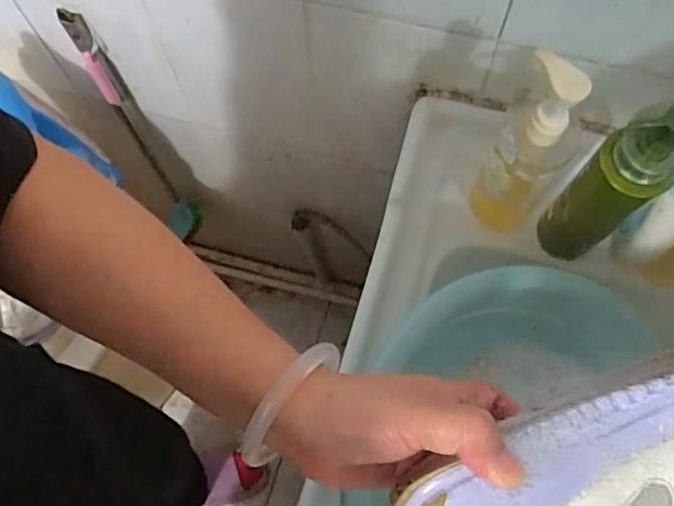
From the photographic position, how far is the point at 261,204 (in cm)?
106.0

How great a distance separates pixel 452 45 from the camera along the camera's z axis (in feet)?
1.883

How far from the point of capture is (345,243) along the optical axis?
3.467ft

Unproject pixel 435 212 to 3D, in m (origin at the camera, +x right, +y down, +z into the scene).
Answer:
(0.106, -0.044, 0.608)

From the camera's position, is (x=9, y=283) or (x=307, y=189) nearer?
(x=9, y=283)

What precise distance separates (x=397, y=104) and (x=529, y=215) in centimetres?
20.5

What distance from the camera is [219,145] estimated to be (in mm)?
918

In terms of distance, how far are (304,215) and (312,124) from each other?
0.906 ft

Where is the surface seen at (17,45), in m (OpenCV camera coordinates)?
(-0.463, -0.300, 0.822)

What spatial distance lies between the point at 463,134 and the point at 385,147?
0.493 feet

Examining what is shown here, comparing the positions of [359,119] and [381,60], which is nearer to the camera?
[381,60]

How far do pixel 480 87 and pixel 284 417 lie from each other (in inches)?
18.11

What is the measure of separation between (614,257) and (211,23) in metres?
0.517

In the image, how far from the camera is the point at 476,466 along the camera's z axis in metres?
0.250

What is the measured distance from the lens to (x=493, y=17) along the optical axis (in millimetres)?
525

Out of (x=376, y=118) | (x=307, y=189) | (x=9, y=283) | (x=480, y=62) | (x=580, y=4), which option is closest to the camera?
(x=9, y=283)

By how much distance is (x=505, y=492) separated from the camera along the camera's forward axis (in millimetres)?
250

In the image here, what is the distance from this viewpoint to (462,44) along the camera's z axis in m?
0.568

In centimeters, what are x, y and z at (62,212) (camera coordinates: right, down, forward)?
(-14.8, -2.2, 30.5)

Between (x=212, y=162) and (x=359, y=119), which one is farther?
(x=212, y=162)

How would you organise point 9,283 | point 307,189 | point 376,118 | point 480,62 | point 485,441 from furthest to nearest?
point 307,189, point 376,118, point 480,62, point 9,283, point 485,441

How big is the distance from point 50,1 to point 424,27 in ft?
1.565

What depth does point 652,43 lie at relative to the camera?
49.8 cm
